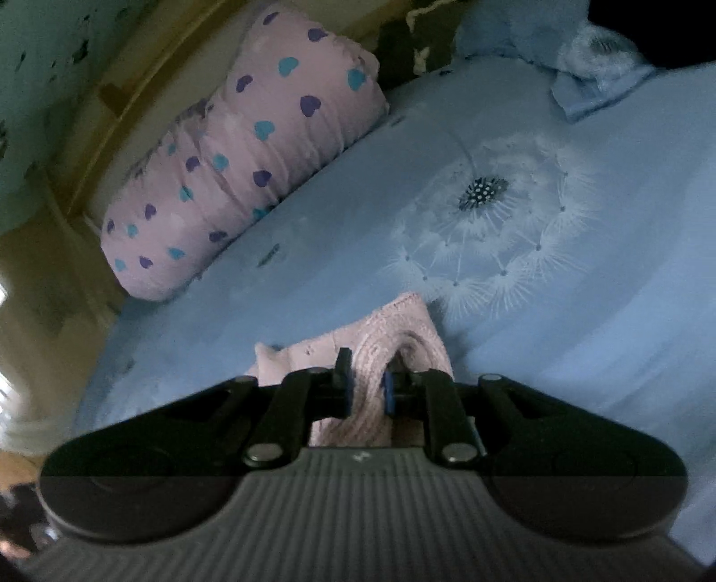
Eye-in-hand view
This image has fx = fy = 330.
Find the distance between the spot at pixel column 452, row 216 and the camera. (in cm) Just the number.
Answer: 25.2
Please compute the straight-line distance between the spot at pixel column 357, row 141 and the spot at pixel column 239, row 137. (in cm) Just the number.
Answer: 24.9
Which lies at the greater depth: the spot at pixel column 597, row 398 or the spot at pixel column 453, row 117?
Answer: spot at pixel column 453, row 117
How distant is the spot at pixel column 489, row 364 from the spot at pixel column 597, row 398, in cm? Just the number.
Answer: 5.7
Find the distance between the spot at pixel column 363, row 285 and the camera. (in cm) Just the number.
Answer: 27.0
